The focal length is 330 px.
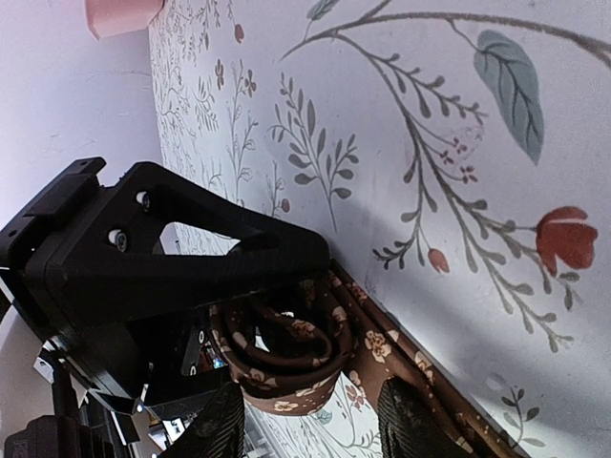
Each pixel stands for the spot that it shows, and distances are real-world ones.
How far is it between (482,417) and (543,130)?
0.225 ft

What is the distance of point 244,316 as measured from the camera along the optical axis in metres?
0.11

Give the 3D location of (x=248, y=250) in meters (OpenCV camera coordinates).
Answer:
(-0.020, 0.008, 0.110)

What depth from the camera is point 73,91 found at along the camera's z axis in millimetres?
441

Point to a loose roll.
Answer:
[283,358]

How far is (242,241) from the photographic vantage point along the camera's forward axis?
4.34 inches

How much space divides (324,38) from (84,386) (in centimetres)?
16.2

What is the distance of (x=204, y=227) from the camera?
0.374 feet

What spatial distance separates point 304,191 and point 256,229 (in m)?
0.02

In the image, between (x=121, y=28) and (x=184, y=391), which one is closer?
(x=184, y=391)

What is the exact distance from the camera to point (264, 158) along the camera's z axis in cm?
13.8

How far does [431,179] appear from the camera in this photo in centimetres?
6.6

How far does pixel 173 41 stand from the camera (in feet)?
0.84

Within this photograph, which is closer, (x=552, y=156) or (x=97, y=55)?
(x=552, y=156)

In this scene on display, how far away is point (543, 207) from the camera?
4.5 centimetres

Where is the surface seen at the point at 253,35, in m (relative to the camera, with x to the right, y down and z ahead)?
(-0.022, -0.078, 0.117)

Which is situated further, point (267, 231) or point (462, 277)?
point (267, 231)
